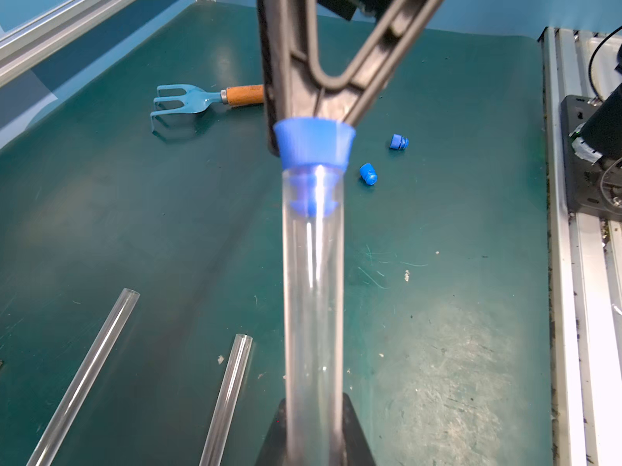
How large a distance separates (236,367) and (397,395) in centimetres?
13.1

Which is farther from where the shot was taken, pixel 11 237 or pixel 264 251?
pixel 11 237

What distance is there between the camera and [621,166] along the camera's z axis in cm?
28.6

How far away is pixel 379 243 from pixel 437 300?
0.07 m

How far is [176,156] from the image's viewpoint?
0.35 meters

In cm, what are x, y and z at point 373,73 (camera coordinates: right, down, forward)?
(1.5, -3.5, 6.5)

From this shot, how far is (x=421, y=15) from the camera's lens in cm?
6.6

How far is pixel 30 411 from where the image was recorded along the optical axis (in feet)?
0.65

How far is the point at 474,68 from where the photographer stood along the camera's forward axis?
16.85 inches

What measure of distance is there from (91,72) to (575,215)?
70.3cm

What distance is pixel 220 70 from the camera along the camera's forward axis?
1.481 feet

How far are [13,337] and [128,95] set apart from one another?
1.139 feet

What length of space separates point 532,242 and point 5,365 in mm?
501

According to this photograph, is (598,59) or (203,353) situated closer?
(203,353)

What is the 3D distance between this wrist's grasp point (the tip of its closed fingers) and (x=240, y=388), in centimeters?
13.9

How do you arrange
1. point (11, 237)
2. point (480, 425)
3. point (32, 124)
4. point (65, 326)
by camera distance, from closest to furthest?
point (480, 425), point (65, 326), point (11, 237), point (32, 124)

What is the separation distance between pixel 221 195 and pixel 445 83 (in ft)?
1.20

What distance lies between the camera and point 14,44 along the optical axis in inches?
13.62

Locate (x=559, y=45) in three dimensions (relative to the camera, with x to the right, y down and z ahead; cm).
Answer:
(40.4, -28.4, 45.0)

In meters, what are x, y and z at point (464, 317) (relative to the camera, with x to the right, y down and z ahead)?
(0.136, 0.070, 0.227)

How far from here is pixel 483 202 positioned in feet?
0.95

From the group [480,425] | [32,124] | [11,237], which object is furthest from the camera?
[32,124]

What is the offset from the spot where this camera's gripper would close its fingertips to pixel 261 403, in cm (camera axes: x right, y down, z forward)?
(-3.9, 6.8, 10.6)

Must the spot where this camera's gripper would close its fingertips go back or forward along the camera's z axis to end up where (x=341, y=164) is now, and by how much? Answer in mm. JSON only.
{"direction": "back", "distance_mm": 33}

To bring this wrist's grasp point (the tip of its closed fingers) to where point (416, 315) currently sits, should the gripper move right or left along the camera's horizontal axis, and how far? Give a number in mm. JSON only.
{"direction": "right", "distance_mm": 94}

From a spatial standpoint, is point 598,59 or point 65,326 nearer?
point 65,326

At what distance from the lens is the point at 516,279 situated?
9.59 inches
